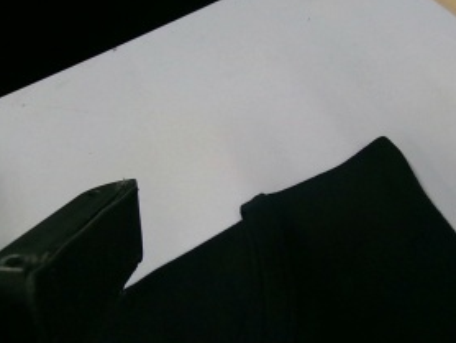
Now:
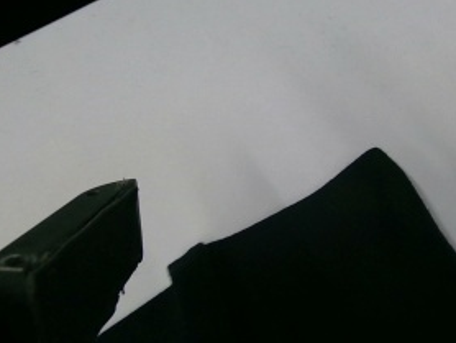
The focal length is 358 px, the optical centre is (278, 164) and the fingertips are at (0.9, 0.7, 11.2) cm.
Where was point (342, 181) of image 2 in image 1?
[357, 160]
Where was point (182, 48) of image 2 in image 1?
[243, 60]
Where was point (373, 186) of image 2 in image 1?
[380, 166]
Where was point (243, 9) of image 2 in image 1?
[289, 33]
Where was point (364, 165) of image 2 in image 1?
[374, 149]
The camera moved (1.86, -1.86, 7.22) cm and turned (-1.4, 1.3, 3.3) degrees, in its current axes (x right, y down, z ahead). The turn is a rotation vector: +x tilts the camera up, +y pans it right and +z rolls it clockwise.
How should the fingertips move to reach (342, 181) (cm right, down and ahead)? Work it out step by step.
In image 1: (357, 160)
Lens distortion: small
With the camera's turn undone = (357, 160) rotated by (1.4, -1.3, -3.3) degrees = (348, 147)
Shift in y = 147 - 181 = -34 px
Pixels from centre = 147 - 164 = -17 px
Depth = (focal length × move down - pixels from centre × move ahead) / shift = (358 × (-1.86) - (-17) × 7.22) / (-34) = (-665.88 - (-122.74)) / (-34) = -543.14 / (-34) = 16.0 cm
Right of the camera = (x - centre x) × depth / focal length = (342 - 278) × 16.0 / 358 = 2.9 cm
Down from the camera = (y - centre y) × depth / focal length = (181 - 164) × 16.0 / 358 = 0.8 cm
From the fingertips = (right, down, depth) - fingertips = (2.9, 0.8, 16.0) - (0.9, 0.7, 11.2) = (2.0, 0.1, 4.8) cm
Would the fingertips close on that exact spot? no
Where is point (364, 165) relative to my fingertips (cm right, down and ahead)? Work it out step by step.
In image 1: (374, 149)
Lens distortion: small
With the camera's turn undone = (374, 149) rotated by (1.4, -1.3, -3.3) degrees = (364, 135)
Shift in y = 135 - 165 = -30 px
Pixels from centre = 135 - 164 = -29 px
Depth = (focal length × move down - pixels from centre × move ahead) / shift = (358 × (-1.86) - (-29) × 7.22) / (-30) = (-665.88 - (-209.38)) / (-30) = -456.5 / (-30) = 15.2 cm
Right of the camera = (x - centre x) × depth / focal length = (364 - 278) × 15.2 / 358 = 3.7 cm
Down from the camera = (y - centre y) × depth / focal length = (165 - 164) × 15.2 / 358 = 0.0 cm
From the fingertips = (right, down, depth) - fingertips = (3.7, 0.0, 15.2) - (0.9, 0.7, 11.2) = (2.8, -0.7, 4.0) cm
Would the fingertips close on that exact spot? no
